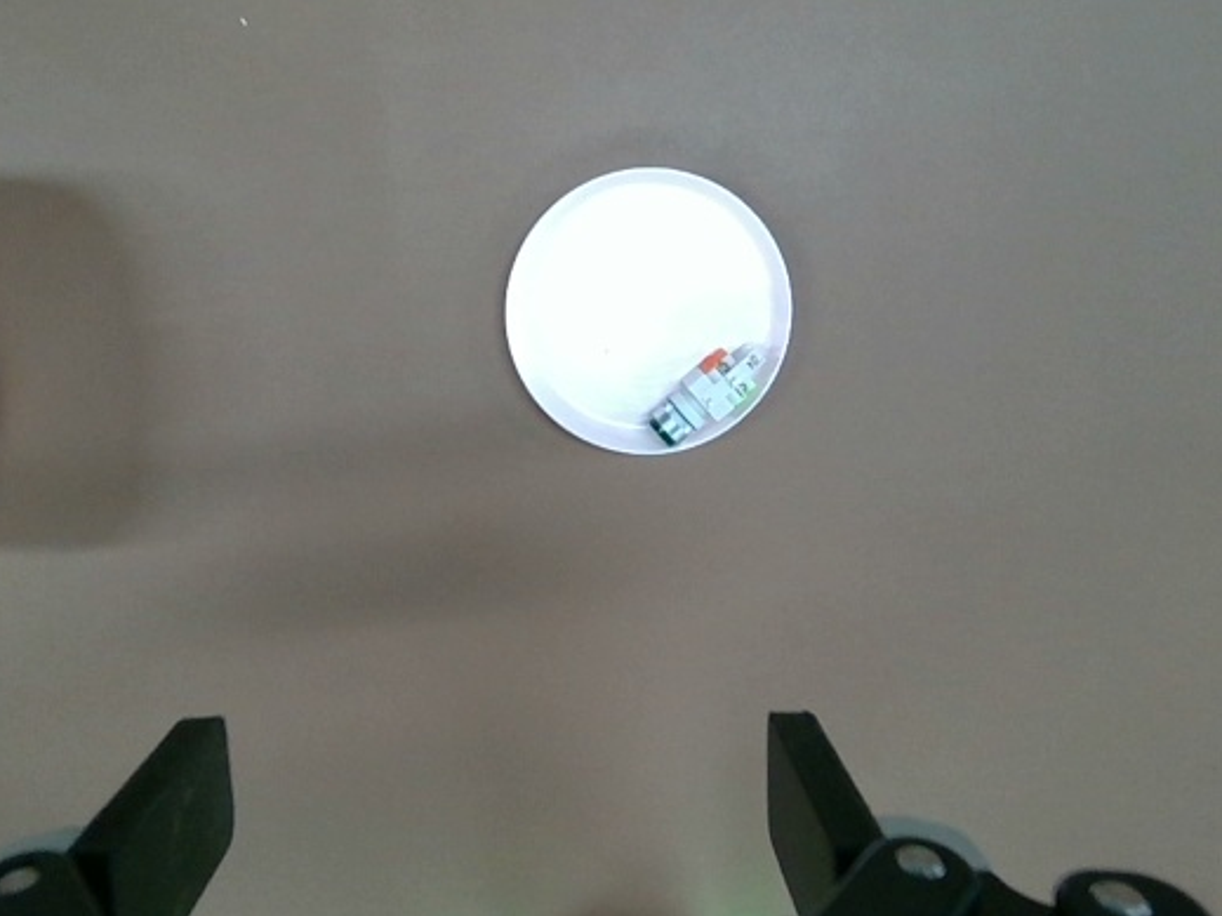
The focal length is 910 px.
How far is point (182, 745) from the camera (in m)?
0.136
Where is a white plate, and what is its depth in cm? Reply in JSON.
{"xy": [651, 269], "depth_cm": 59.7}
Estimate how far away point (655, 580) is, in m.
0.635
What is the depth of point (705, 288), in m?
0.598
